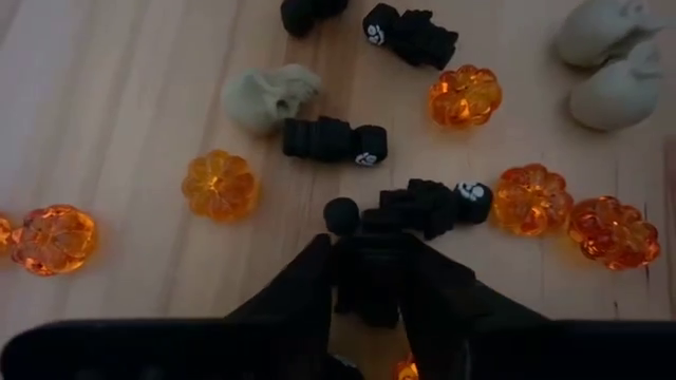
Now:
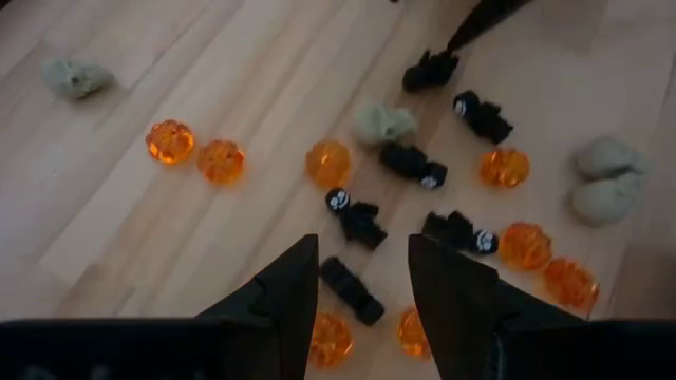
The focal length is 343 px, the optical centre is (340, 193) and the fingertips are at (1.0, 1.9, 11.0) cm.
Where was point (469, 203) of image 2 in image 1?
[432, 162]
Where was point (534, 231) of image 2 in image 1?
[537, 174]
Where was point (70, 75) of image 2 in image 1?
out of view
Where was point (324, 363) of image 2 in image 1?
out of view
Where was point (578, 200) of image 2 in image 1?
[578, 104]
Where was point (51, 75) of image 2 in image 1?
out of view
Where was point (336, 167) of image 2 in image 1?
[234, 188]
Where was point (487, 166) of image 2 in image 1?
[440, 104]
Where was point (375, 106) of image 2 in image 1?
[248, 75]
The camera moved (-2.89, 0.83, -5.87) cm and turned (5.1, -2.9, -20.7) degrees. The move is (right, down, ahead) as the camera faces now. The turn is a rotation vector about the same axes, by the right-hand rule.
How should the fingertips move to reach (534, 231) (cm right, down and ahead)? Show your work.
In image 1: (537, 174)
Lens distortion: small
Corrected for the turn = (537, 174) rotated by (-5.1, 2.9, 20.7) degrees = (550, 281)
Disparity in y = 281 - 231 = 50 px
Pixels from centre = 281 - 193 = 88 px
Depth = (focal length * move down - pixels from centre * move ahead) / disparity = (343 * 0.83 - 88 * (-5.87)) / 50 = (284.69 - (-516.56)) / 50 = 801.25 / 50 = 16.0 cm
Right of the camera ~ 9.2 cm
Down from the camera ~ 1.8 cm
From the fingertips = (right, down, depth) - fingertips = (9.2, 1.8, 16.0) - (1.0, 1.9, 11.0) = (8.2, -0.1, 5.0) cm
Between the fingers? no
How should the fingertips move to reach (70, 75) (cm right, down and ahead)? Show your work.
In image 1: out of view, so can't triangulate
Depth ~ 17.8 cm
Right of the camera ~ -14.2 cm
Down from the camera ~ -6.2 cm
From the fingertips = (right, down, depth) - fingertips = (-14.2, -6.2, 17.8) - (1.0, 1.9, 11.0) = (-15.2, -8.1, 6.8) cm
Between the fingers? no
